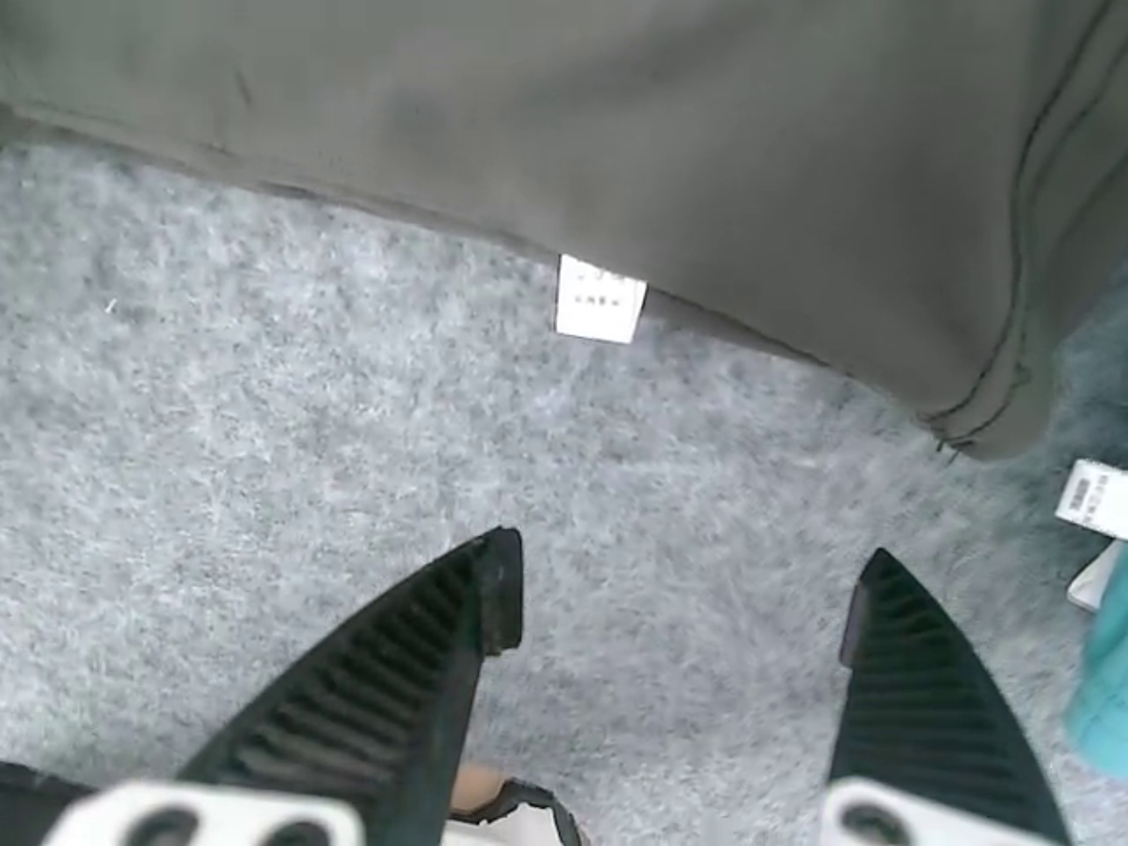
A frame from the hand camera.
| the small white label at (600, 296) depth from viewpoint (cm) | 15 |
